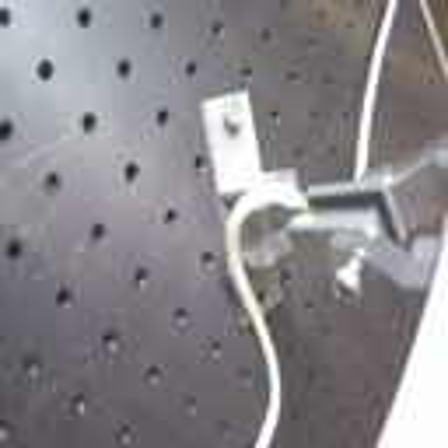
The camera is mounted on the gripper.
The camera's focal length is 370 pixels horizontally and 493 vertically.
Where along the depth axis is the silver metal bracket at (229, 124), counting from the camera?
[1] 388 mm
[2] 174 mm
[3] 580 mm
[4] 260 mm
2
